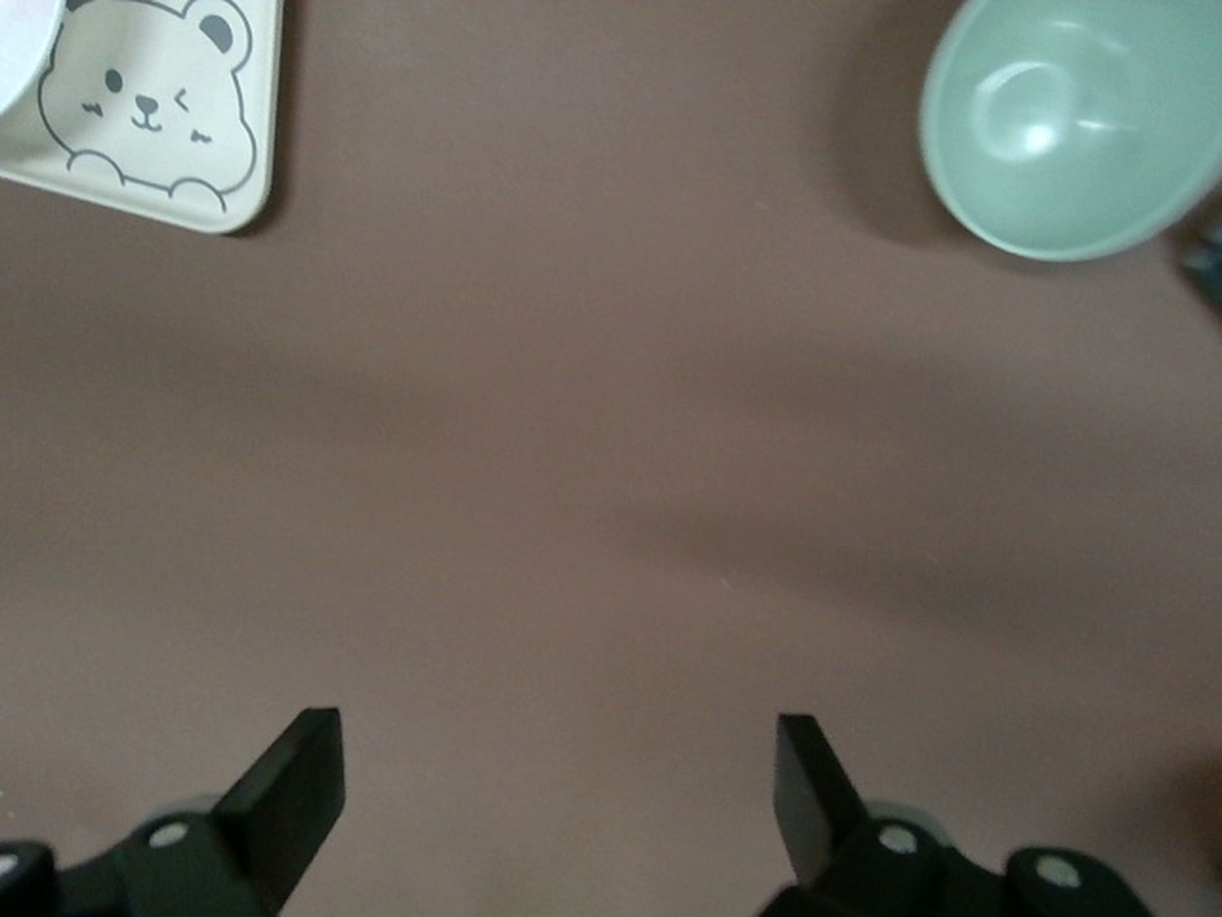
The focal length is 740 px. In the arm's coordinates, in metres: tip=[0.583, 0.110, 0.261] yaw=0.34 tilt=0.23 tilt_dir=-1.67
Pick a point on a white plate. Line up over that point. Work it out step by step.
White plate: at (146, 119)
Spot straight below the gripper: (637, 420)
Gap right in the picture: about -0.251 m
Gap up in the picture: about 0.157 m
Picture right, in the arm's axes = (cos(yaw), sin(yaw)) = (cos(0.34), sin(0.34)) = (0.943, 0.333)
Picture up, in the arm's axes = (-sin(yaw), cos(yaw)) = (-0.333, 0.943)
Move = gap right * picture right + gap up * picture up = -0.251 * (0.943, 0.333) + 0.157 * (-0.333, 0.943) = (-0.289, 0.064) m
Target = tip + move = (0.583, 0.110) + (-0.289, 0.064) = (0.294, 0.174) m
Distance to move = sqrt((-0.289)^2 + 0.064^2) = 0.296 m
Already lined up (within 0.02 m)? 0.296 >= 0.02, so no
